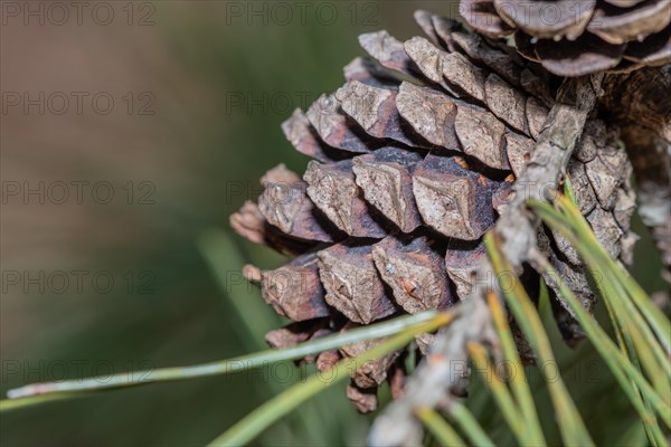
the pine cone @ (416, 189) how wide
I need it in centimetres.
4.3cm

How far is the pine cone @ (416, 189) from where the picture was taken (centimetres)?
13.3cm

